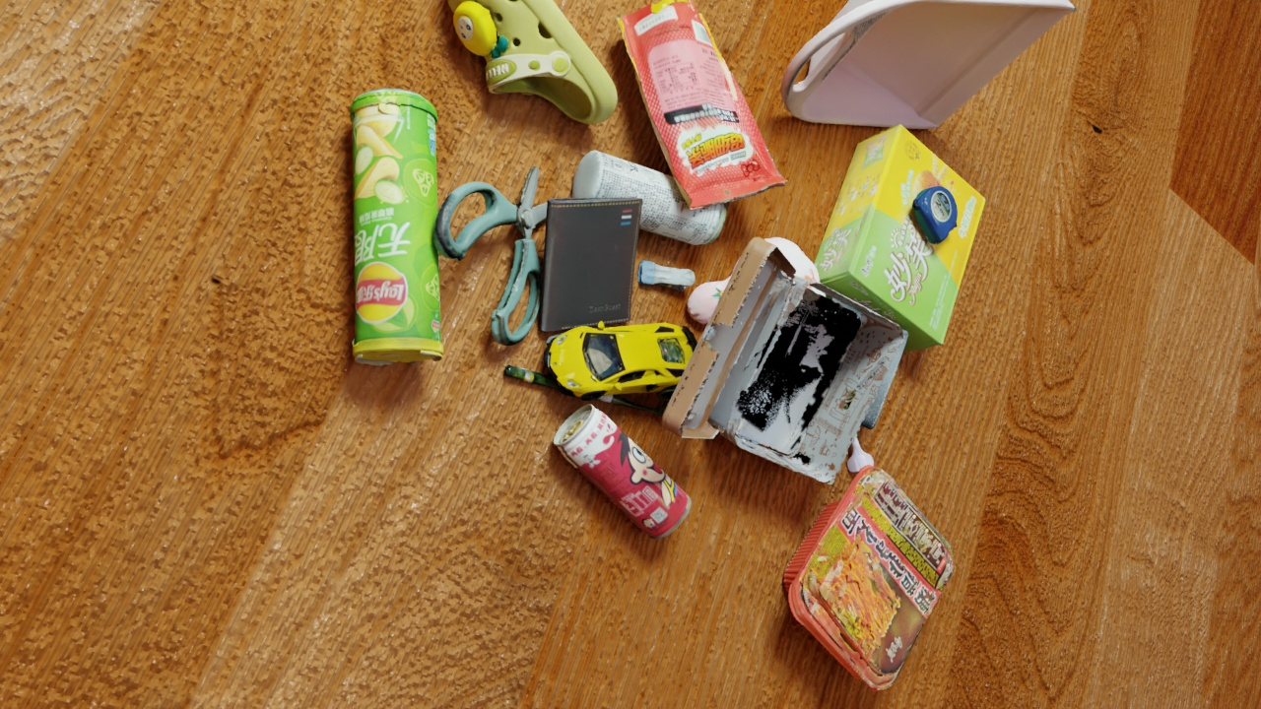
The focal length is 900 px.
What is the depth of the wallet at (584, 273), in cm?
82.9
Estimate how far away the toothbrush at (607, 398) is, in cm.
84.4
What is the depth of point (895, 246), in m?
1.00
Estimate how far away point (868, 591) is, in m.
0.89
